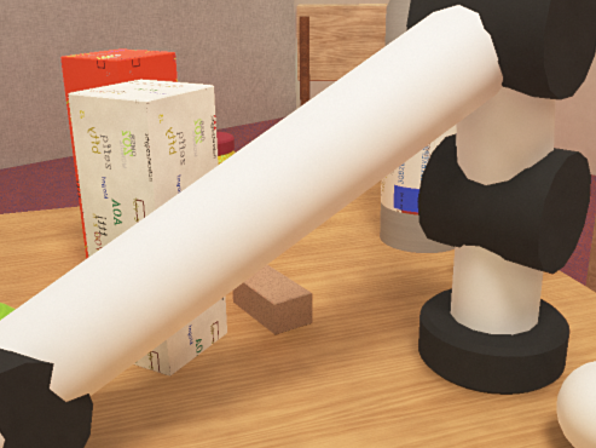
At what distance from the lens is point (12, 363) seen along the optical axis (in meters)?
0.327

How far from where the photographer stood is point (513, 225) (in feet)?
1.353

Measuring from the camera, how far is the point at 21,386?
0.328 metres

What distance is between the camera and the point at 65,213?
32.07 inches

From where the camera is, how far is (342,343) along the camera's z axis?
519mm

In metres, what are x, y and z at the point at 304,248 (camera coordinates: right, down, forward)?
(0.007, 0.025, 0.699)

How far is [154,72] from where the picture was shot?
58.5cm

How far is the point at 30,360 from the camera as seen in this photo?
1.091ft

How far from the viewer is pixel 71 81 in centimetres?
58.1

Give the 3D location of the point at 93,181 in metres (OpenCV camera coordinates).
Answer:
(-0.135, -0.028, 0.457)

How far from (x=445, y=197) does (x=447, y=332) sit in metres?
0.092

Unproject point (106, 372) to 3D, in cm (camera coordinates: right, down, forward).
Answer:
(-9.7, 7.5, 35.2)

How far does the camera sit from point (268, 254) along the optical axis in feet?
1.203
